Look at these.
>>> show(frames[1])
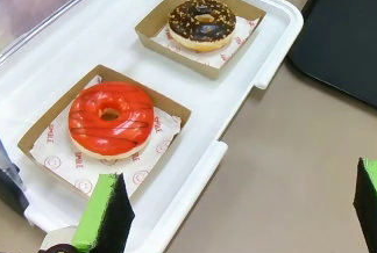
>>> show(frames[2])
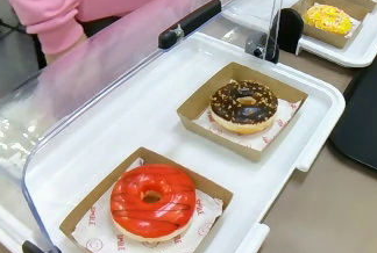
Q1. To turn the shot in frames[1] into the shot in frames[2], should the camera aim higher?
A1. yes

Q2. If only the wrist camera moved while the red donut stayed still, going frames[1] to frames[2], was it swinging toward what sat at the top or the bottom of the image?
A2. the top

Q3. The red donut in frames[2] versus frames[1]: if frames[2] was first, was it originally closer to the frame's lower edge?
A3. yes

